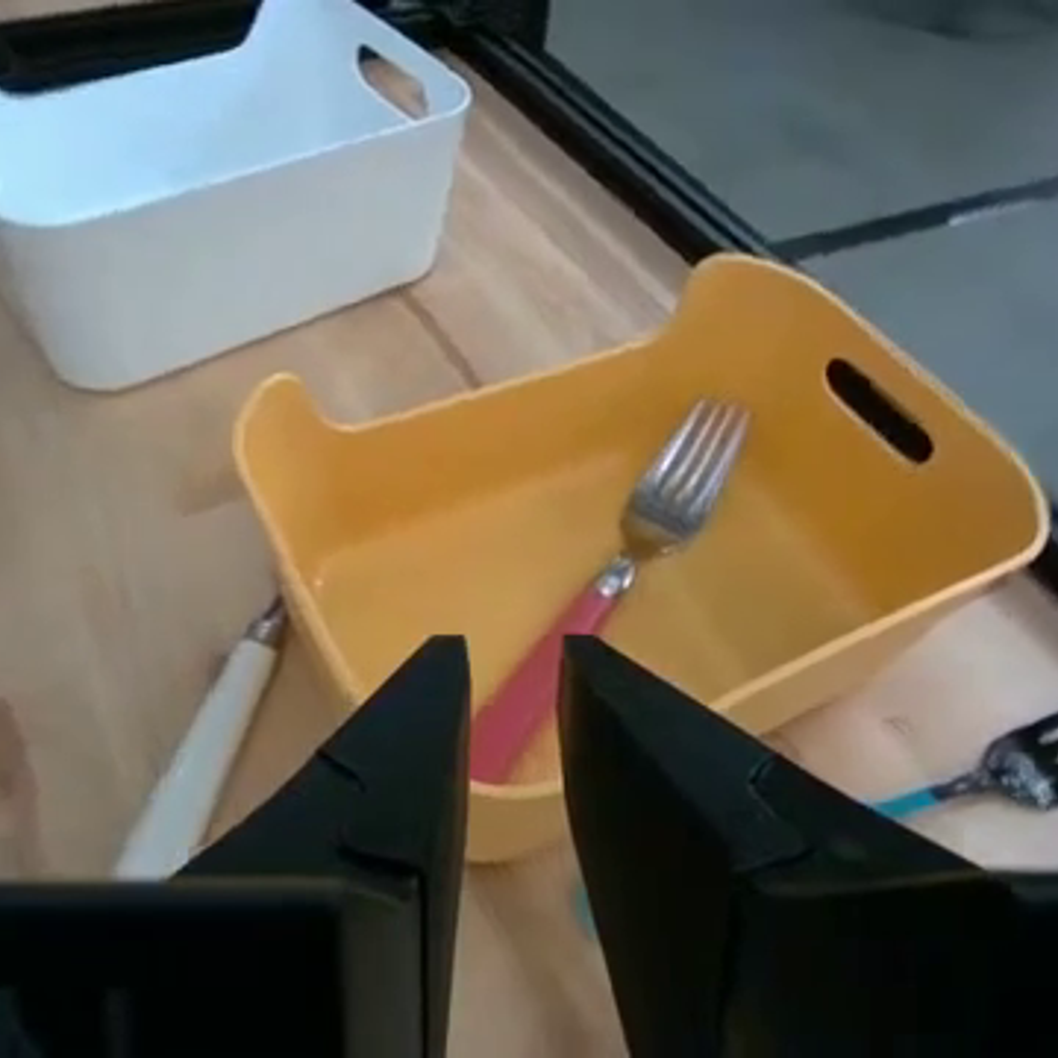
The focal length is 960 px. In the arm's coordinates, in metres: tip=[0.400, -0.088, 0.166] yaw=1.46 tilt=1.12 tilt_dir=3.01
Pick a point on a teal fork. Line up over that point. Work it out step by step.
Teal fork: pixel (1035, 765)
Going straight down, the gripper lands: below the picture
Offset right in the picture ≈ 0.177 m
Offset up in the picture ≈ 0.085 m
Picture right, in the arm's axes = (cos(yaw), sin(yaw)) = (cos(1.46), sin(1.46)) = (0.111, 0.994)
Picture up, in the arm's axes = (-sin(yaw), cos(yaw)) = (-0.994, 0.111)
Move = offset right * picture right + offset up * picture up = 0.177 * (0.111, 0.994) + 0.085 * (-0.994, 0.111) = (-0.065, 0.185) m
Target = tip + move = (0.400, -0.088) + (-0.065, 0.185) = (0.335, 0.097) m
Distance to move = sqrt((-0.065)^2 + 0.185^2) = 0.196 m
Lined up already (within 0.02 m)? 0.196 >= 0.02, so no
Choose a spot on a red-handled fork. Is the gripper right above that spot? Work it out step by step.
Red-handled fork: pixel (639, 545)
Going straight down, the gripper lands: below the picture
Offset right in the picture ≈ 0.063 m
Offset up in the picture ≈ 0.163 m
Picture right, in the arm's axes = (cos(yaw), sin(yaw)) = (cos(1.46), sin(1.46)) = (0.111, 0.994)
Picture up, in the arm's axes = (-sin(yaw), cos(yaw)) = (-0.994, 0.111)
Move = offset right * picture right + offset up * picture up = 0.063 * (0.111, 0.994) + 0.163 * (-0.994, 0.111) = (-0.155, 0.081) m
Target = tip + move = (0.400, -0.088) + (-0.155, 0.081) = (0.245, -0.007) m
Distance to move = sqrt((-0.155)^2 + 0.081^2) = 0.175 m
Lined up (within 0.02 m)? 0.175 >= 0.02, so no
